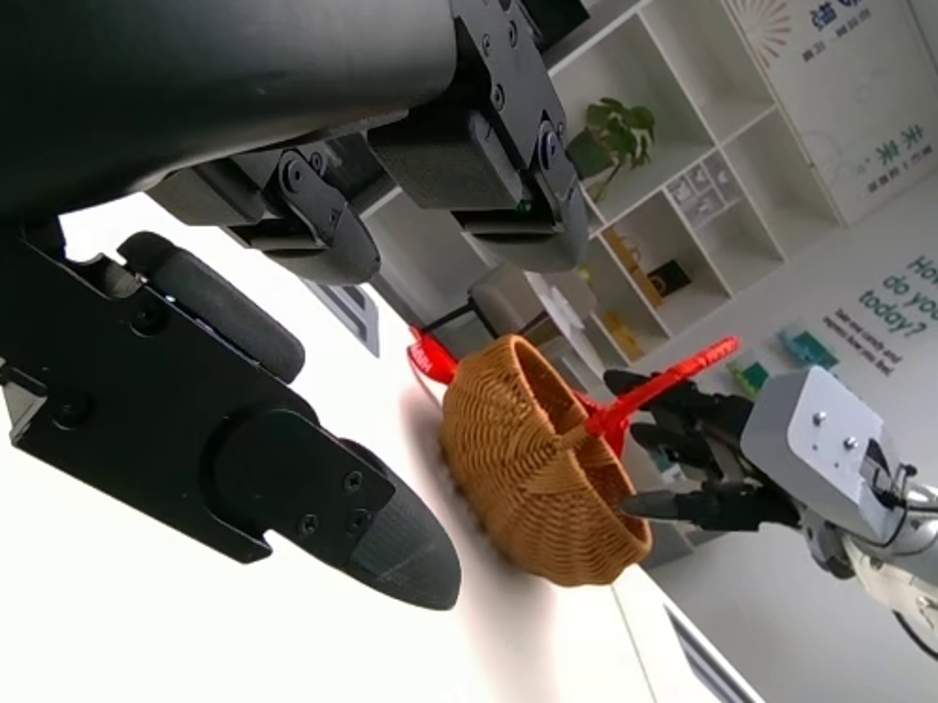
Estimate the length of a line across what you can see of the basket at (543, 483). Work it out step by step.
Real size ≈ 18.0 cm
Edges: (462, 360), (610, 581)
Size in pixels = √((610 − 462)² + (581 − 360)²) = 266 px
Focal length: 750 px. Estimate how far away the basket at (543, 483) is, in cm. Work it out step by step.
Distance = focal length × real size ÷ size in pixels = 750 × 18.0 ÷ 266 = 50.8 cm
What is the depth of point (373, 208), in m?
3.821
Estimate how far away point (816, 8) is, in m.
3.399
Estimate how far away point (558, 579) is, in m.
0.486
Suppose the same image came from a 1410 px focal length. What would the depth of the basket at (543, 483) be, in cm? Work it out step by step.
Distance = focal length × real size ÷ size in pixels = 1410 × 18.0 ÷ 266 = 95.4 cm
